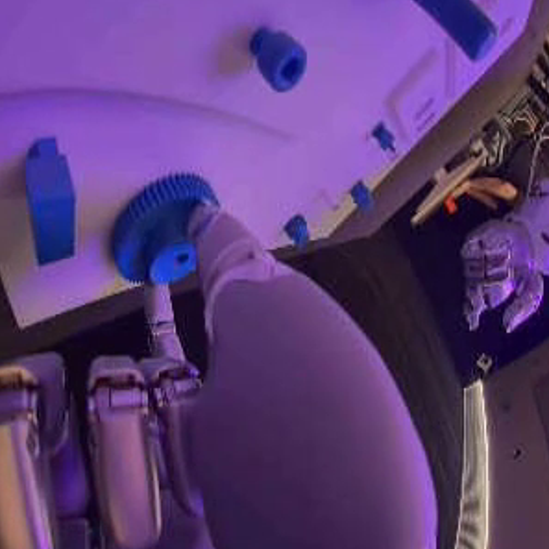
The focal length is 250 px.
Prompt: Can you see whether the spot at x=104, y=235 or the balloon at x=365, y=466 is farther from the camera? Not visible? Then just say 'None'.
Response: None

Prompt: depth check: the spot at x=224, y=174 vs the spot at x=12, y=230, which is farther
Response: the spot at x=224, y=174

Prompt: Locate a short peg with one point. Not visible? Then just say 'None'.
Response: x=278, y=58

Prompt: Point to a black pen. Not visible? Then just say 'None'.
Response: None

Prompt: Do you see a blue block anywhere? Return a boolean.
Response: true

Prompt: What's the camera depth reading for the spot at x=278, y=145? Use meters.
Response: 0.140 meters

